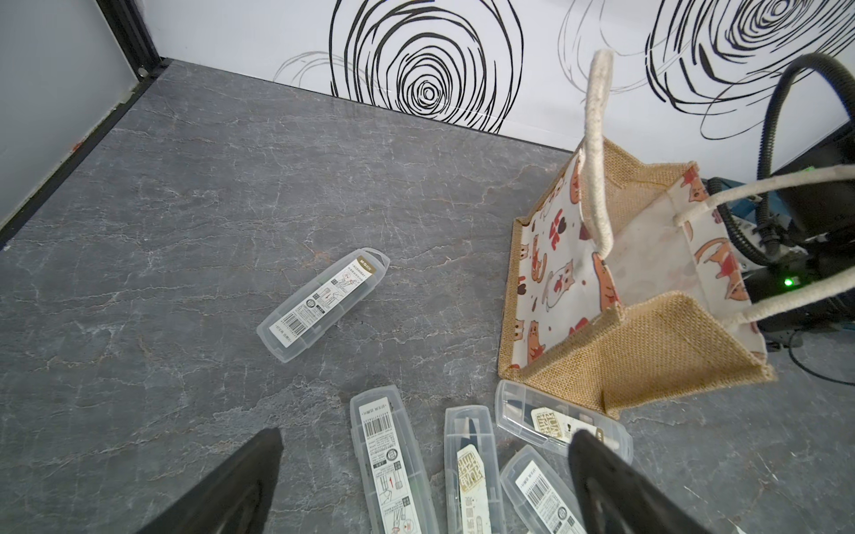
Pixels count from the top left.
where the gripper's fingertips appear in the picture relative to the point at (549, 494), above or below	Above.
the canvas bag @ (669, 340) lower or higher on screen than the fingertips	Higher.
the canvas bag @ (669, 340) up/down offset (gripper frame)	Down 0.063 meters.
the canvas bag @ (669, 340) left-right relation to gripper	Right.
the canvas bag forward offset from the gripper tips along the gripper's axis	0.122 meters.
